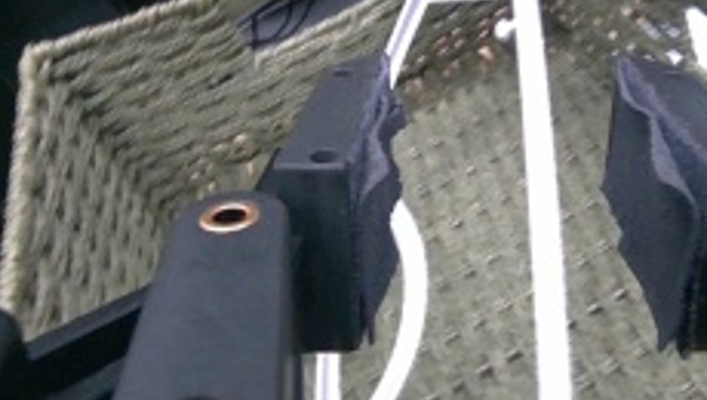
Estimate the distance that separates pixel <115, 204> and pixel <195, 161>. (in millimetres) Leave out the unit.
61
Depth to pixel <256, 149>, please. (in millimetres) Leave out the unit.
396
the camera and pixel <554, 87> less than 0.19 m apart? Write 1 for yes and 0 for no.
0
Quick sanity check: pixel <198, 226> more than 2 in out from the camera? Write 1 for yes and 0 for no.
1
